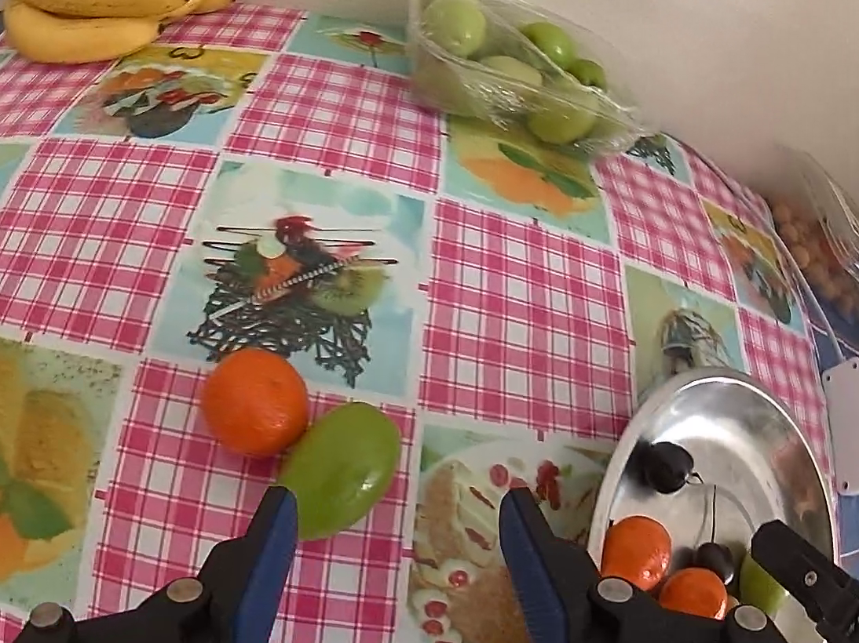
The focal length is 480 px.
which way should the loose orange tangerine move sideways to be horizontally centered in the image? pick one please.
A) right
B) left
A
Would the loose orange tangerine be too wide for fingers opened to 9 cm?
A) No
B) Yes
A
